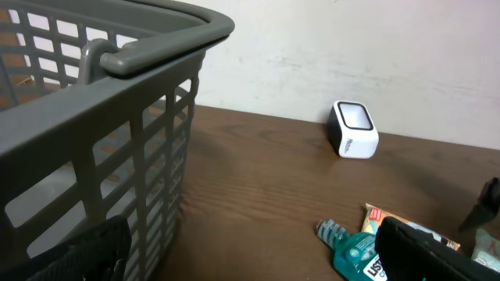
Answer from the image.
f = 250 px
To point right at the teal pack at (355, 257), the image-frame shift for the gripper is down.
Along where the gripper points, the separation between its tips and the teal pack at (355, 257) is 5.7 in.
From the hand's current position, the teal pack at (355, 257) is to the right.
